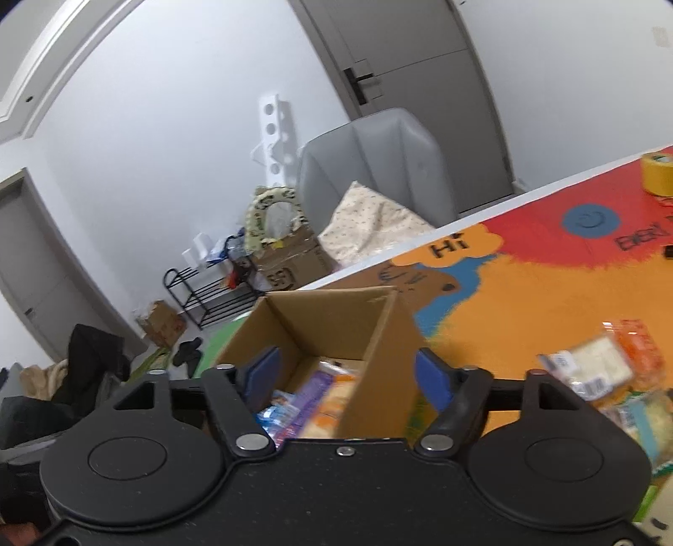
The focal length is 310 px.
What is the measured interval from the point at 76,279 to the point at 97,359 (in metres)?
1.295

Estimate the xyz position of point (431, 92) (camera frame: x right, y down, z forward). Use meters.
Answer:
(0.498, -1.067, 1.540)

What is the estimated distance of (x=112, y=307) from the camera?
2107 millimetres

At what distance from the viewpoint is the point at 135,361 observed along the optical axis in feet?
7.572

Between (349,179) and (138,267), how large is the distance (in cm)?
201.3

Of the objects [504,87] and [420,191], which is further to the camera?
[504,87]

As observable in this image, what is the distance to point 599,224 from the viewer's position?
0.318 meters

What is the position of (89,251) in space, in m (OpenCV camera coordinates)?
(-2.118, -0.215, 1.969)

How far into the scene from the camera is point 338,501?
4.2 cm

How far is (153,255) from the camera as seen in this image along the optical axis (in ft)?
6.734

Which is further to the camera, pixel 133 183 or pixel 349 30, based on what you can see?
pixel 133 183

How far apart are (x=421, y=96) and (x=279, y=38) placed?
0.882 m

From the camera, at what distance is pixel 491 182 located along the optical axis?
182.7 cm

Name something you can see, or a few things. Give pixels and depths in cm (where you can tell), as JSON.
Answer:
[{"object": "orange rice-cracker packet", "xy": [332, 414]}, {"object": "box", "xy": [337, 315], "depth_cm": 29.4}, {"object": "purple packet", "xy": [309, 397], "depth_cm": 26.4}]

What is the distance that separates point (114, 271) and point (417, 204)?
96.92 inches

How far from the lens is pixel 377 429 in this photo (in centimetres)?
19.0

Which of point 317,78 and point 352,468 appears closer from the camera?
point 352,468

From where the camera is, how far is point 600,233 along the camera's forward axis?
306 mm
